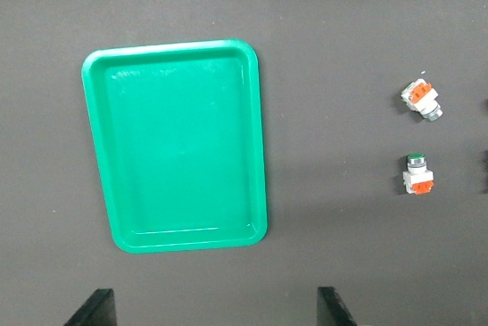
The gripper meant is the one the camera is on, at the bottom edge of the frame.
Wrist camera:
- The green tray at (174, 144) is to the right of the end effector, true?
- No
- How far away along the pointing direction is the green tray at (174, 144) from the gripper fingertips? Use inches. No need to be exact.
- 16 inches
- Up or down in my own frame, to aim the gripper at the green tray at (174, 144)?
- Up
